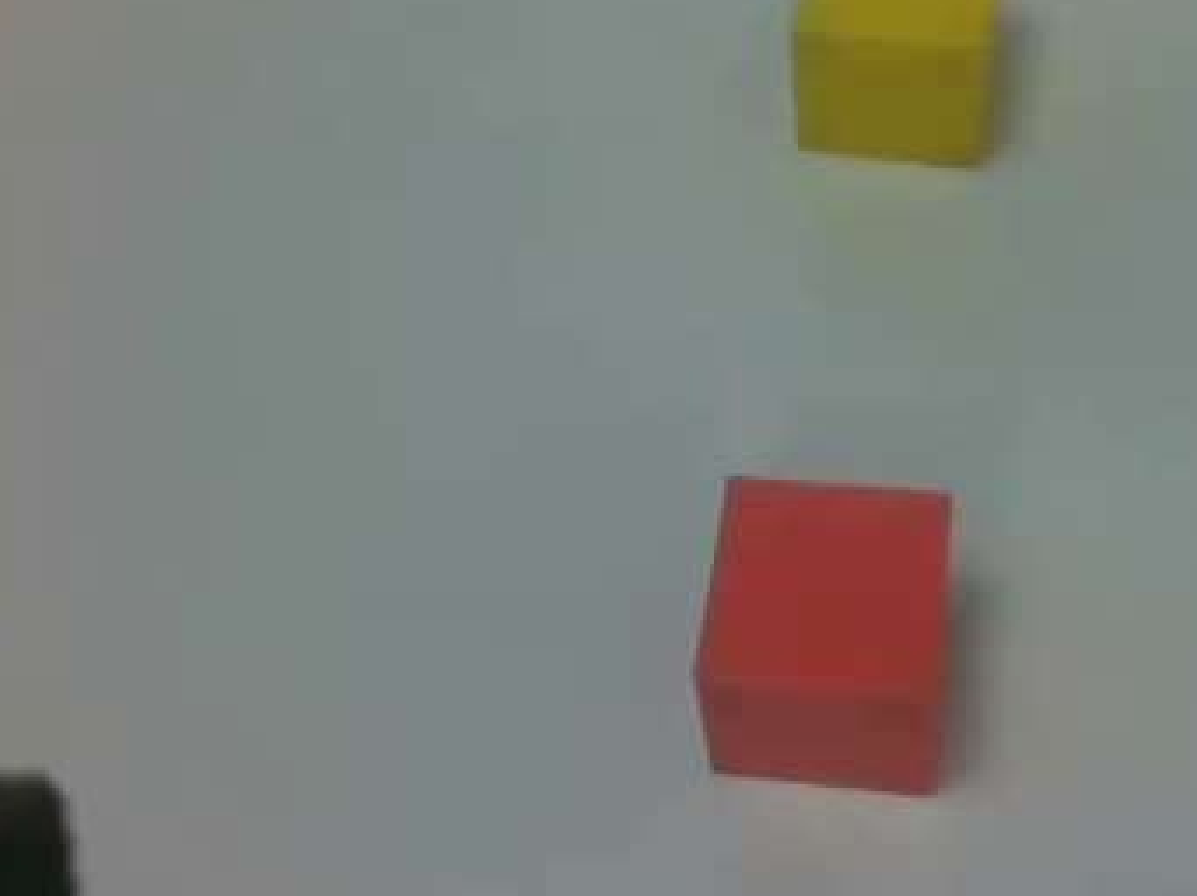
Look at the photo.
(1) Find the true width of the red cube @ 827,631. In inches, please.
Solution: Approximately 1.6 in.
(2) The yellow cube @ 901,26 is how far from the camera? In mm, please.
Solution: The camera is 440 mm from the yellow cube @ 901,26.
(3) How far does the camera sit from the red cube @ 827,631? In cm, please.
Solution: The red cube @ 827,631 sits about 35.6 cm away.
